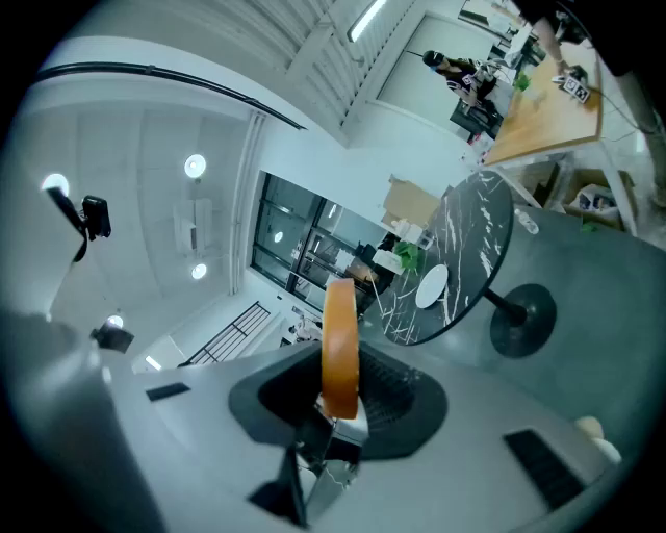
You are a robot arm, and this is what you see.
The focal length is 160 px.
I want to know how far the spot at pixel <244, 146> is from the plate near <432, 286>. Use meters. 4.95
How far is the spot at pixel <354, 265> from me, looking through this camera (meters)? 4.24
